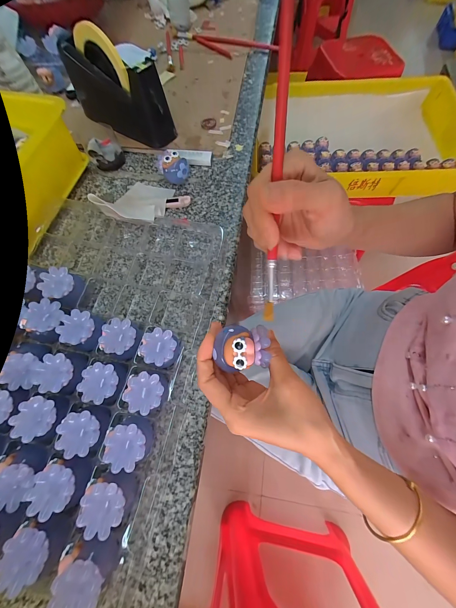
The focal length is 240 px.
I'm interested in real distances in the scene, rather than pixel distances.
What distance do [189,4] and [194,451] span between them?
1011 millimetres

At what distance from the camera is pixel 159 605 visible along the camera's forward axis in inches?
8.23

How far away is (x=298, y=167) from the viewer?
176mm

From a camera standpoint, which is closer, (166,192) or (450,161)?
(166,192)

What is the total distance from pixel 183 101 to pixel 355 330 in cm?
54.7

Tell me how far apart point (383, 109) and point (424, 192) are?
371 mm

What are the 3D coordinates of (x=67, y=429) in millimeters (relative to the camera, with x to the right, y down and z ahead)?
(-147, 116, 220)

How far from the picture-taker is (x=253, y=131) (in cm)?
44.5

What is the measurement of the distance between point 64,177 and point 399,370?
0.57 metres

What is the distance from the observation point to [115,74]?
38.3cm

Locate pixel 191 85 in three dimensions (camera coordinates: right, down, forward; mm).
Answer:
(-76, -460, 502)

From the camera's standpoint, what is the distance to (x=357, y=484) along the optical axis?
0.19m

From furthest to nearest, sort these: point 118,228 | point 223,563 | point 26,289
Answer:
1. point 223,563
2. point 118,228
3. point 26,289

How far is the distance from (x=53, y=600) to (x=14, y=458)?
0.11 metres

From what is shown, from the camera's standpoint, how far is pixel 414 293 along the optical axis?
361mm

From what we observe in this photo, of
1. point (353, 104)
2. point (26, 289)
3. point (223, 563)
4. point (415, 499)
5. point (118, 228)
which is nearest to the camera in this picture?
point (415, 499)

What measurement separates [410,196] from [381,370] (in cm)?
63.4

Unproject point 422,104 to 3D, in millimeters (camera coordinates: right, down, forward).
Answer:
(619, -634, 761)

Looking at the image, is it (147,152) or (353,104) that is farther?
(353,104)

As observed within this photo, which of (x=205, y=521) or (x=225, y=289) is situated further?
(x=205, y=521)

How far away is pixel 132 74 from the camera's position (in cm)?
35.0

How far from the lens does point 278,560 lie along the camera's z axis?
922 millimetres

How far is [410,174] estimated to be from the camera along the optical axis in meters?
0.61
